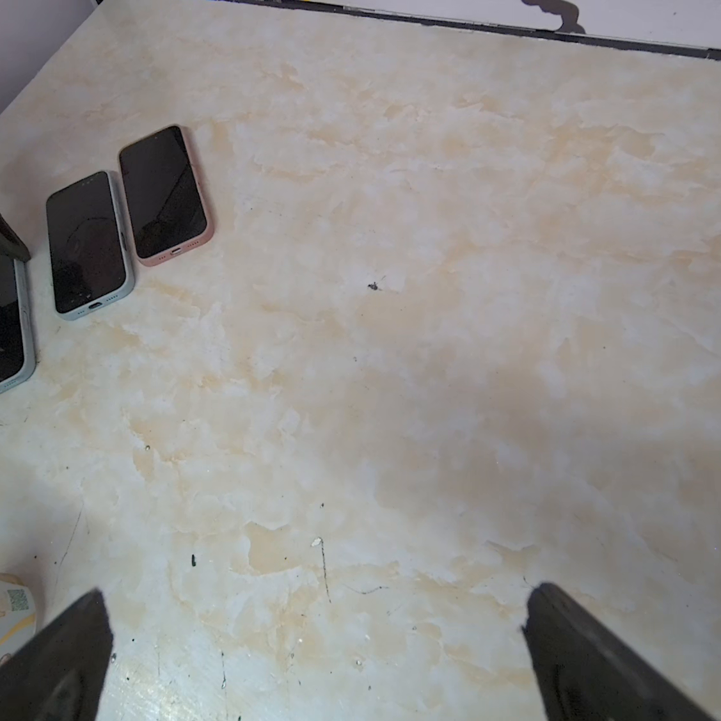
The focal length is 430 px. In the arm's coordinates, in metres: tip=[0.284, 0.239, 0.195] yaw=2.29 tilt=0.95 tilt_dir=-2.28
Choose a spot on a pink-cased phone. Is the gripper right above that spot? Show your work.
Pink-cased phone: at (201, 238)
Where the gripper would land: (381, 610)
Offset right in the image ≈ -0.143 m
Offset up in the image ≈ 0.273 m
Image right, in the arm's axes = (cos(yaw), sin(yaw)) = (cos(2.29), sin(2.29)) = (-0.659, 0.752)
Image up, in the arm's axes = (-sin(yaw), cos(yaw)) = (-0.752, -0.659)
Move = offset right × image right + offset up × image up = -0.143 × (-0.659, 0.752) + 0.273 × (-0.752, -0.659) = (-0.111, -0.287) m
Target = tip + move = (0.284, 0.239) + (-0.111, -0.287) = (0.173, -0.048) m
Length of the move = √((-0.111)² + (-0.287)²) = 0.308 m
Lined up (within 0.02 m)? 0.308 ≥ 0.02, so no
